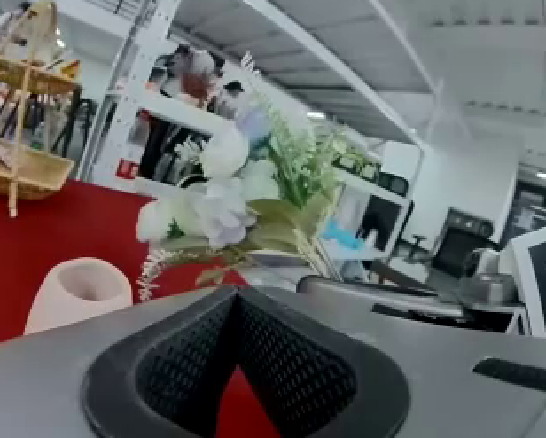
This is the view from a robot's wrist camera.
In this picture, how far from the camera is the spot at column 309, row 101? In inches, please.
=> Approximately 65.5 inches.
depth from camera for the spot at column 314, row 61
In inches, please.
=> Approximately 39.7 inches.
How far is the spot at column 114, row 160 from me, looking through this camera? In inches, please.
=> Approximately 23.3 inches.
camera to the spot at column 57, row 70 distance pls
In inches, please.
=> Approximately 11.7 inches.
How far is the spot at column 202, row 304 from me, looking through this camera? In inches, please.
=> Approximately 3.9 inches.
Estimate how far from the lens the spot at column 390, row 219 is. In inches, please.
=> Approximately 92.5 inches.
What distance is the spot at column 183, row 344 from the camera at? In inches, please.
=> Approximately 3.2 inches.
